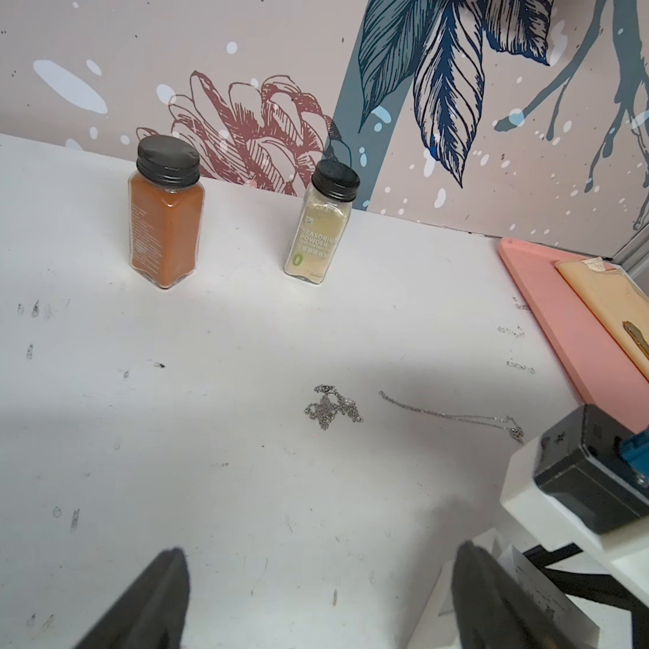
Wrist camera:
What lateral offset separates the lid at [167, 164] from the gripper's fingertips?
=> The lateral shift required before the jaws line up with the lid at [167, 164] is 10.5 cm to the left.
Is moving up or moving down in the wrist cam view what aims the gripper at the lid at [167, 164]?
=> For the fingers to point right at the lid at [167, 164], the wrist-cam view says move up.
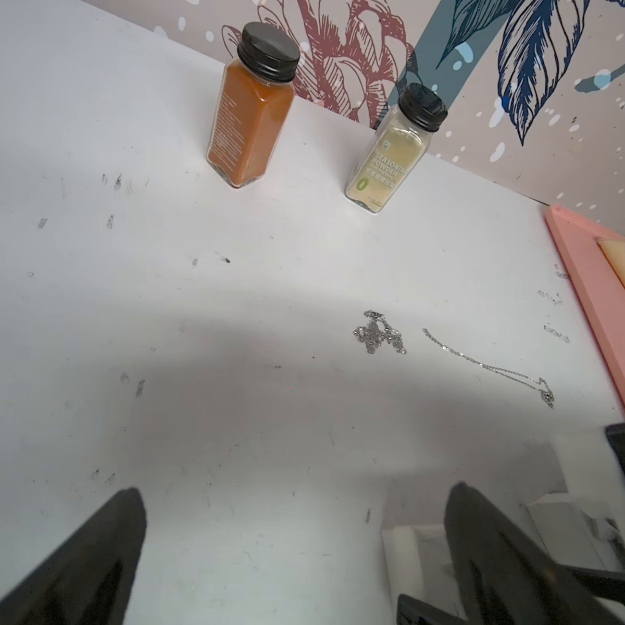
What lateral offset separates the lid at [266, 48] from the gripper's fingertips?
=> The lateral shift required before the jaws line up with the lid at [266, 48] is 1.8 cm to the left.
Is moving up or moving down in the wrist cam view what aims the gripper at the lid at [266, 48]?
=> For the fingers to point right at the lid at [266, 48], the wrist-cam view says move up.
